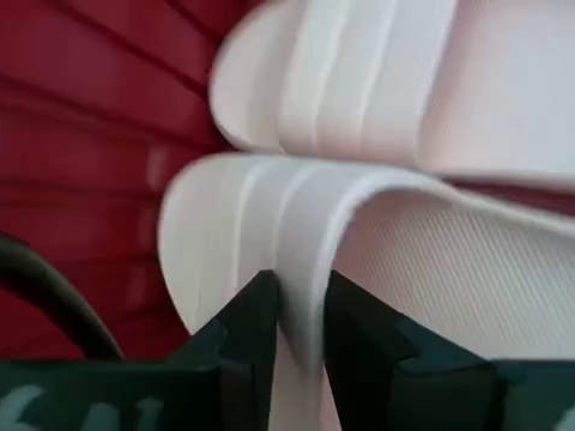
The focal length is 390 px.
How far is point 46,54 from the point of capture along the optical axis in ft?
0.434

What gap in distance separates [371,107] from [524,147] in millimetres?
70

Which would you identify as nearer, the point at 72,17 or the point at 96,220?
the point at 72,17

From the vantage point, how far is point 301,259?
9.9cm

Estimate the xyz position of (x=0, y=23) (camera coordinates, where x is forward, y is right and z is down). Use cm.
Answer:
(11.7, -9.2, -6.1)

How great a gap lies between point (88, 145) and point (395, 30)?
0.440ft

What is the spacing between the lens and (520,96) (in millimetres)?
176

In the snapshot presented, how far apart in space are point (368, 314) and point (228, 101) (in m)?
0.166

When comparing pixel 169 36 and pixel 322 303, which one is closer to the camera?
pixel 322 303

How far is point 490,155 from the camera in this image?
17.8 centimetres

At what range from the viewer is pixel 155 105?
18.6 centimetres

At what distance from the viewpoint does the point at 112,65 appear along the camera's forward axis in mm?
159

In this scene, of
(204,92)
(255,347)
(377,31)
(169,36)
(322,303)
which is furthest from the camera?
(204,92)

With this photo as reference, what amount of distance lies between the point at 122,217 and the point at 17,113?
64 millimetres

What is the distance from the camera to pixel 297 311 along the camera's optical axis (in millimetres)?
95

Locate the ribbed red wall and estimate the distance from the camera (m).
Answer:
(22, 144), 0.130 m

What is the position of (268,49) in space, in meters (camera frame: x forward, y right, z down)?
(0.202, -0.010, -0.086)

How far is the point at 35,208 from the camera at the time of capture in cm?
13.8
